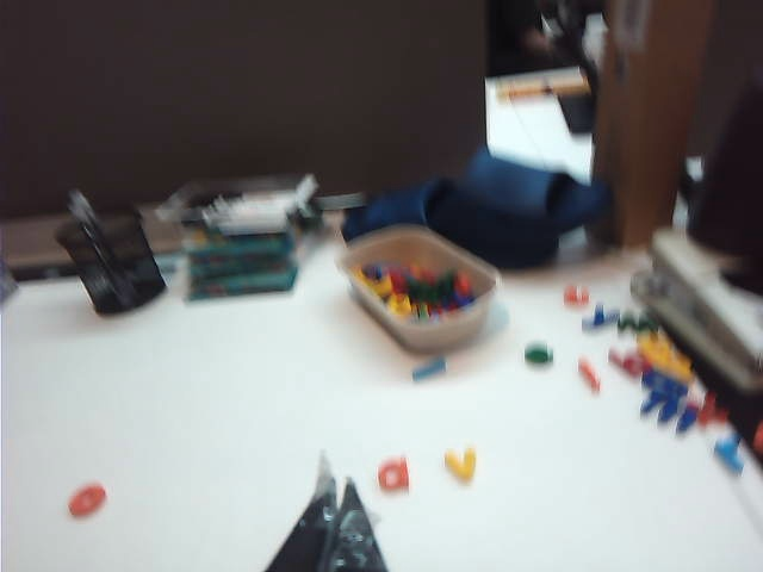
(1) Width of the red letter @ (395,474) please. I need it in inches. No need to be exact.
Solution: roughly 1 in
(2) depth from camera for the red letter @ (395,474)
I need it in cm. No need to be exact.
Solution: About 38 cm.
